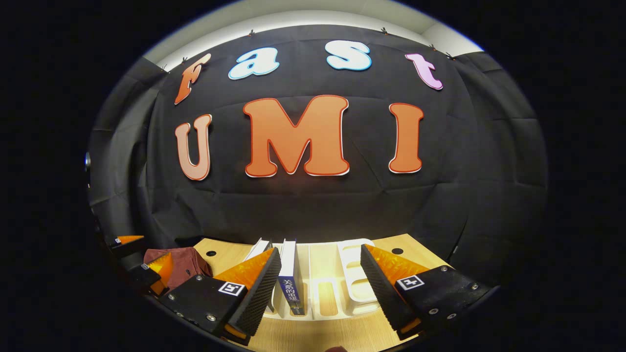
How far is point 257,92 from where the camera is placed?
1.504 feet

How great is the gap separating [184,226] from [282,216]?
58.1cm

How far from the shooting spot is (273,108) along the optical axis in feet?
1.52

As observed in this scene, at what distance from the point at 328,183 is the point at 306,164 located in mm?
104

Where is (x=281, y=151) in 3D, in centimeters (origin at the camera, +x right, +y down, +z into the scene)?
(-10.6, -10.6, 50.2)

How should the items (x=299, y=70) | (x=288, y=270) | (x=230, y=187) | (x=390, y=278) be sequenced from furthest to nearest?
(x=230, y=187) > (x=299, y=70) > (x=288, y=270) > (x=390, y=278)

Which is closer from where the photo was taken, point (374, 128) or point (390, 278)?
point (390, 278)

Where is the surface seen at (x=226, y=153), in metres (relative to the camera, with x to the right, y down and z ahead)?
(-0.325, -0.112, 0.511)

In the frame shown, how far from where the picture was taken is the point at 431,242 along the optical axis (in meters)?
0.63

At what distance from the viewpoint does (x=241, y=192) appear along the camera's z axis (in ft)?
1.84

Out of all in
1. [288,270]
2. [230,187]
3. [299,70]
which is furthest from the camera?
[230,187]

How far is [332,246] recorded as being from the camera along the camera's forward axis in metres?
0.41

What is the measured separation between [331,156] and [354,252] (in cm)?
33.5

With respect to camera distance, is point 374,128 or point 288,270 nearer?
point 288,270

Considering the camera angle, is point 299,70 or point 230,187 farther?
point 230,187

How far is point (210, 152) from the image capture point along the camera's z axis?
0.51 metres

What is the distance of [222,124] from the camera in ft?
1.58

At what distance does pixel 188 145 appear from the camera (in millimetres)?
503

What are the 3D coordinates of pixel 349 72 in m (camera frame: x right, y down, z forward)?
(0.130, -0.451, 0.439)

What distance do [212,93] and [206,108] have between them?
0.265ft

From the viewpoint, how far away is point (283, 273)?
8.96 inches

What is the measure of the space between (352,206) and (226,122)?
596 millimetres

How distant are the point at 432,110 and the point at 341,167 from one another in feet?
1.64
